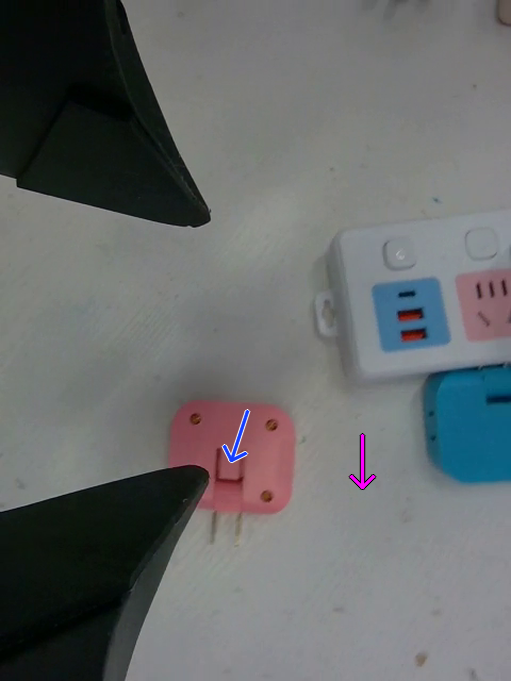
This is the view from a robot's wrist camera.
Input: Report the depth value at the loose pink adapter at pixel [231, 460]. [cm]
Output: 21.3 centimeters
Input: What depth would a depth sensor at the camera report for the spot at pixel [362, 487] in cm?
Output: 22.3 centimeters
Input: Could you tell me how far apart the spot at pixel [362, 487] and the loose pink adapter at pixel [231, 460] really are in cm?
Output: 7.3 centimeters
